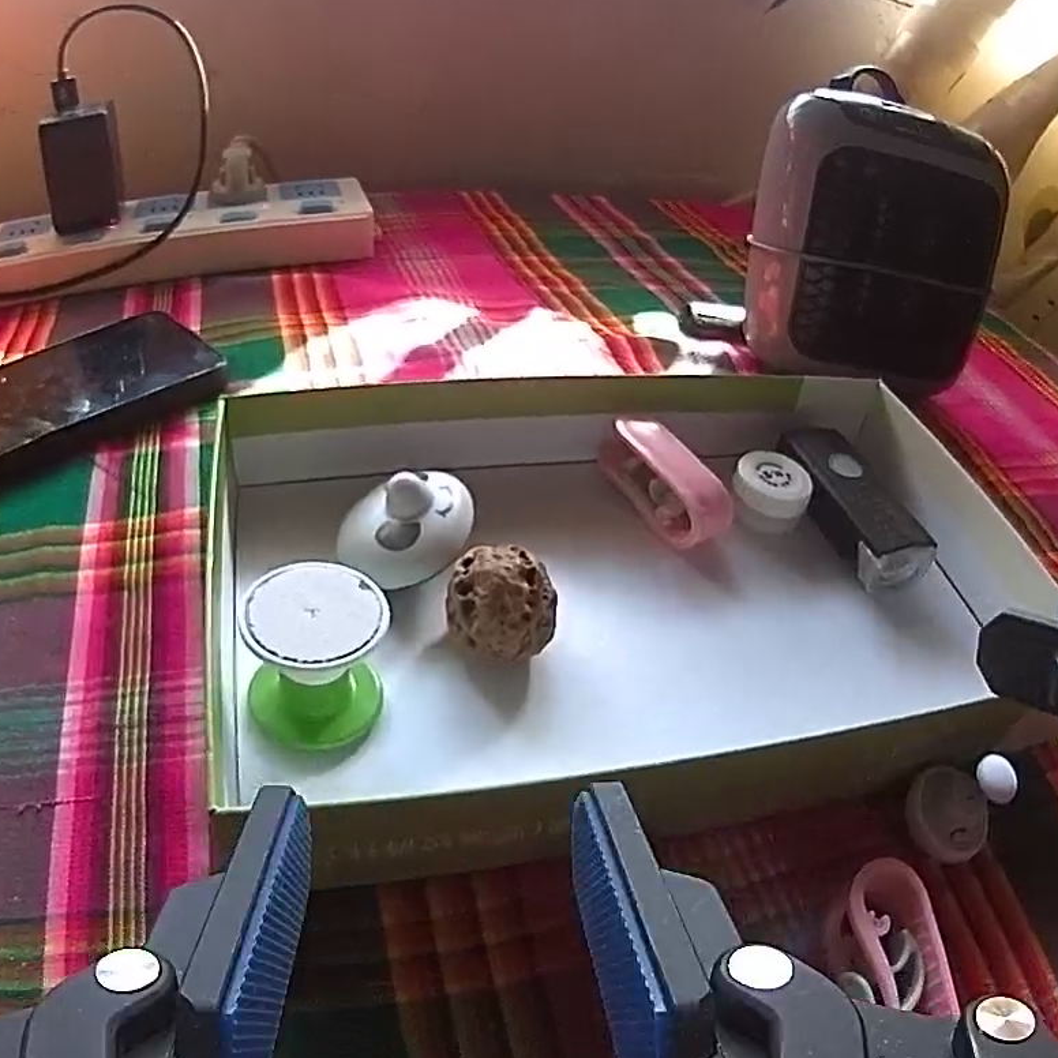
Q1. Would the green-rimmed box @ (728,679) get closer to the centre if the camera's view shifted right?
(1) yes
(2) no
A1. 1

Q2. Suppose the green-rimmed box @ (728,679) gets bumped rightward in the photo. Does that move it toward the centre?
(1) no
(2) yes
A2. 1

